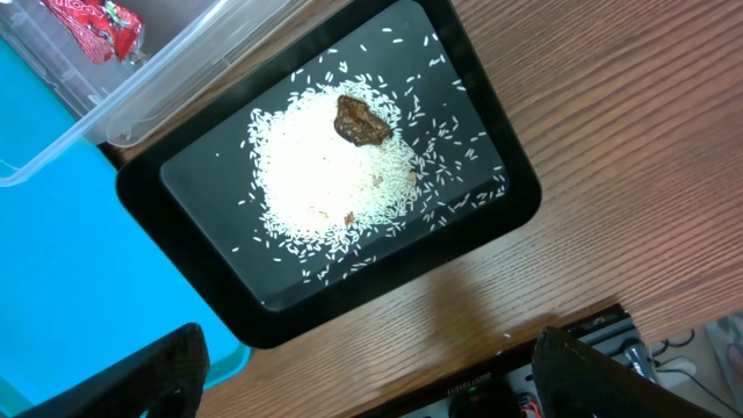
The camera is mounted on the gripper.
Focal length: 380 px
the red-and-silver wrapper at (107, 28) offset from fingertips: 16.1 cm left, then 7.6 cm up, then 18.1 cm forward
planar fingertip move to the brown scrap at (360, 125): 0.7 cm left, then 0.9 cm up
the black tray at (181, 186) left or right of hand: Left
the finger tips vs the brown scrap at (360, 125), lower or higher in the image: Lower
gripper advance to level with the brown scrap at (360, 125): 21.3 cm
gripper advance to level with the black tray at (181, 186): 22.3 cm
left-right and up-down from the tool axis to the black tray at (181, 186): 15.9 cm left, then 4.4 cm down
